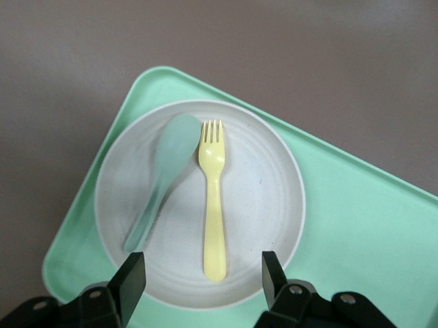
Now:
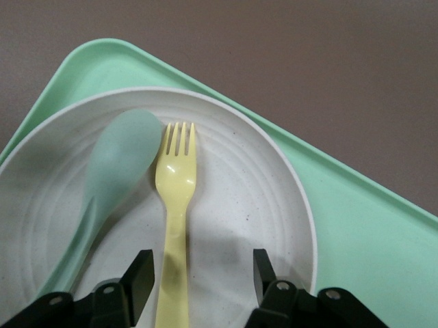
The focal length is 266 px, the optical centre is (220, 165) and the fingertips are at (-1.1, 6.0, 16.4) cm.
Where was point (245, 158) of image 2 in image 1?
[256, 142]
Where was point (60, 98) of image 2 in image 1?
[131, 109]
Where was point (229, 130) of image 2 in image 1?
[245, 124]
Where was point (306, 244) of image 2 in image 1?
[299, 197]
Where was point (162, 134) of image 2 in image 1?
[201, 129]
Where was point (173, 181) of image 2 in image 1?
[210, 159]
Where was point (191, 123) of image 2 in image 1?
[219, 120]
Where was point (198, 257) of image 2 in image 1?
[229, 208]
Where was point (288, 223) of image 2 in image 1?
[287, 183]
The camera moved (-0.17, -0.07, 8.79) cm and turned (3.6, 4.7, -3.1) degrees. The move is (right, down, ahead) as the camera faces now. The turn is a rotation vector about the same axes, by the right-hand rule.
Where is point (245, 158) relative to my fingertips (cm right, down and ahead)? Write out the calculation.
In image 1: (256, 142)
Lens distortion: small
With the camera's turn undone = (256, 142) rotated by (-3.6, -4.7, 3.1) degrees = (235, 160)
Parallax in x = 235 − 245 = -10 px
Pixels from centre = 235 − 220 = 15 px
Depth = (focal length × move right − pixels from centre × move ahead) ÷ parallax = (266 × (-0.17) − 15 × 8.79) ÷ (-10) = (-45.22 − 131.85) ÷ (-10) = -177.07 ÷ (-10) = 17.7 cm
Right of the camera = (x − centre x) × depth ÷ focal length = (245 − 220) × 17.7 ÷ 266 = 1.7 cm
Down from the camera = (y − centre y) × depth ÷ focal length = (158 − 165) × 17.7 ÷ 266 = -0.5 cm
From the fingertips = (right, down, depth) − fingertips = (1.7, -0.5, 17.7) − (-1.1, 6.0, 16.4) = (2.8, -6.5, 1.3) cm
Would the fingertips close on that exact spot? no
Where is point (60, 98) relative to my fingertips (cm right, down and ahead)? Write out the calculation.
In image 1: (131, 109)
Lens distortion: small
With the camera's turn undone = (131, 109) rotated by (-3.6, -4.7, 3.1) degrees = (110, 119)
Parallax in x = 110 − 60 = 50 px
Pixels from centre = 110 − 220 = -110 px
Depth = (focal length × move right − pixels from centre × move ahead) ÷ parallax = (266 × (-0.17) − (-110) × 8.79) ÷ 50 = (-45.22 − (-966.9)) ÷ 50 = 921.68 ÷ 50 = 18.4 cm
Right of the camera = (x − centre x) × depth ÷ focal length = (60 − 220) × 18.4 ÷ 266 = -11.1 cm
Down from the camera = (y − centre y) × depth ÷ focal length = (98 − 165) × 18.4 ÷ 266 = -4.6 cm
From the fingertips = (right, down, depth) − fingertips = (-11.1, -4.6, 18.4) − (-1.1, 6.0, 16.4) = (-10.0, -10.6, 2.0) cm
Would the fingertips close on that exact spot? no
